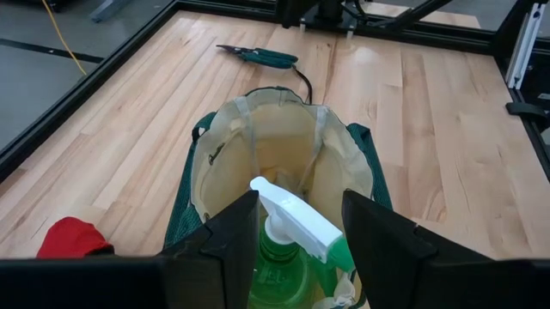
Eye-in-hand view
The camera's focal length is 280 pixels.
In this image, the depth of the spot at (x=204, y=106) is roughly 46.3 cm.
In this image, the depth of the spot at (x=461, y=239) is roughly 33.5 cm.
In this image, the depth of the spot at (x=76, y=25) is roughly 227.0 cm.
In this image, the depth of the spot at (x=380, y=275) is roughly 7.6 cm.
